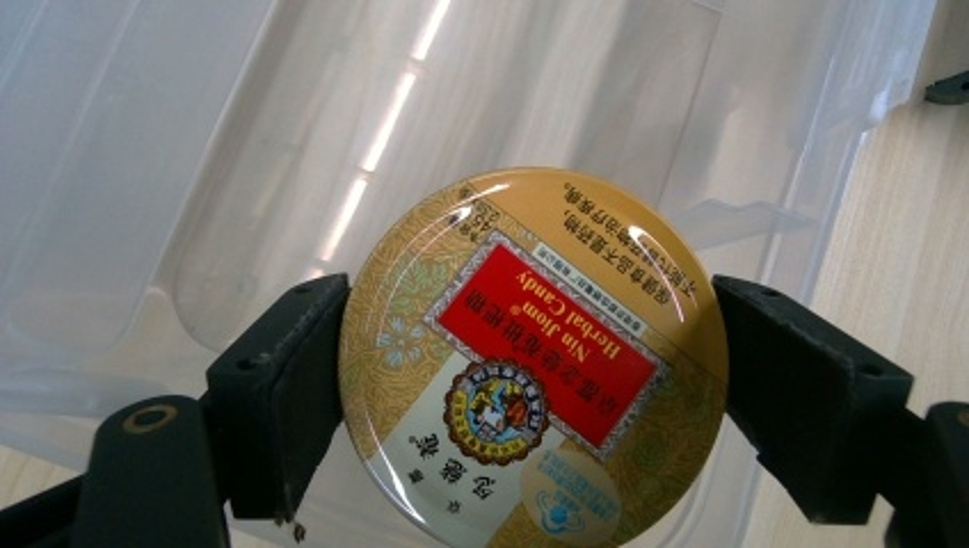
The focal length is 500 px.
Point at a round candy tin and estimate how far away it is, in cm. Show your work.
Location: (533, 345)
Edges: (341, 357), (725, 357)
Size in the image = 725 - 341 = 384 px
Real size ~ 6.6 cm
Distance = focal length * real size / size in the image = 500 * 6.6 / 384 = 8.6 cm
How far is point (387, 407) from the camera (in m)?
0.082
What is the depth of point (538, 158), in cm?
21.1
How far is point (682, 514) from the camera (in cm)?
19.9
